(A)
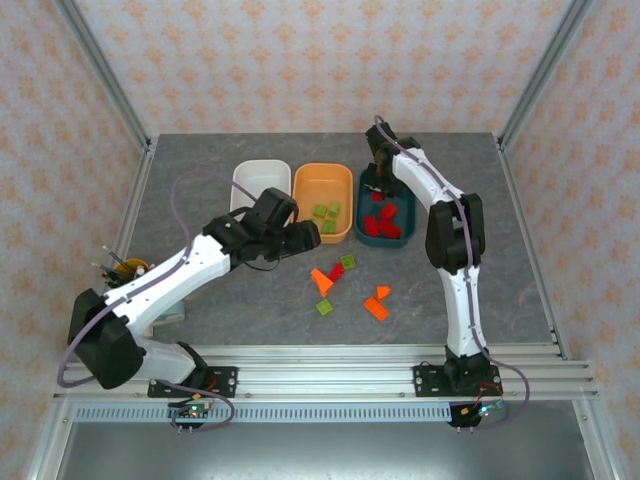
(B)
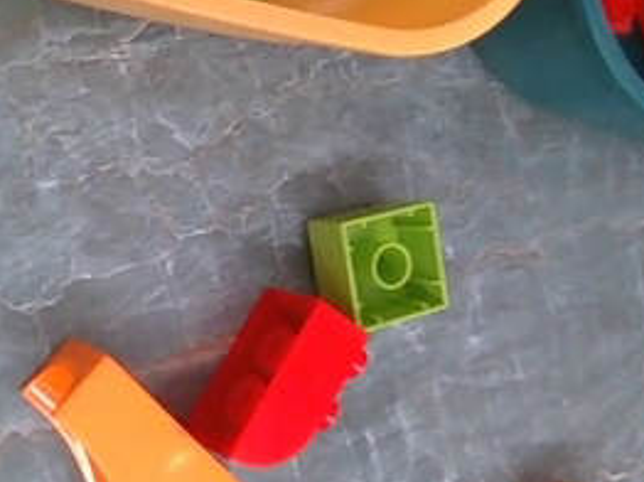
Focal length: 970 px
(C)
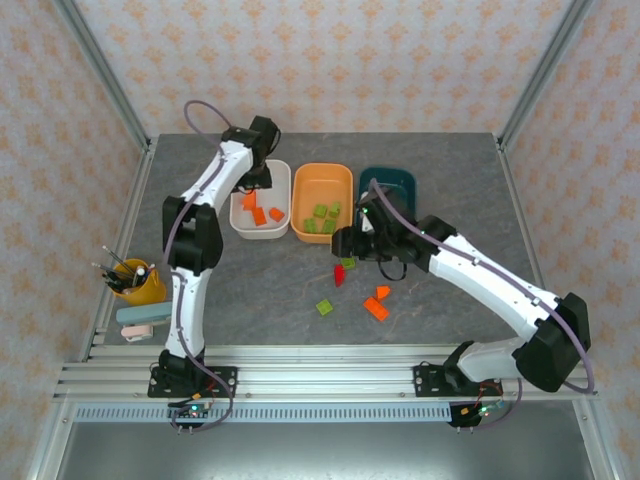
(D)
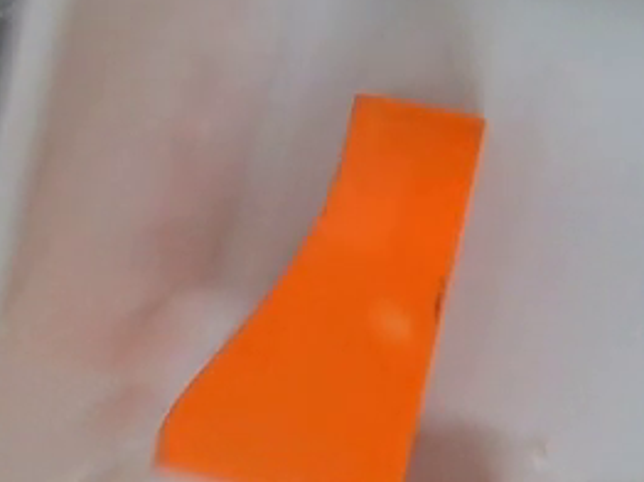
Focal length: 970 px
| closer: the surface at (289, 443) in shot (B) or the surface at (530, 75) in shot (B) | The surface at (289, 443) in shot (B) |
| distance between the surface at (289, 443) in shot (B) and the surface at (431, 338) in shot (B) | 7.8 centimetres |
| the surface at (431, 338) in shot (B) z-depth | 31.0 centimetres |
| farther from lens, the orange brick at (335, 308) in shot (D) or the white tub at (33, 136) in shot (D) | The orange brick |
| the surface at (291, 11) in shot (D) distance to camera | 16.6 centimetres |
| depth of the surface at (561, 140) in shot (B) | 33.4 centimetres |
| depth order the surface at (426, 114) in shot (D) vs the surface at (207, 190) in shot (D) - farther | The surface at (207, 190) in shot (D) |
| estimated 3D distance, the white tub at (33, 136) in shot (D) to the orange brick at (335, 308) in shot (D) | 5.1 centimetres |
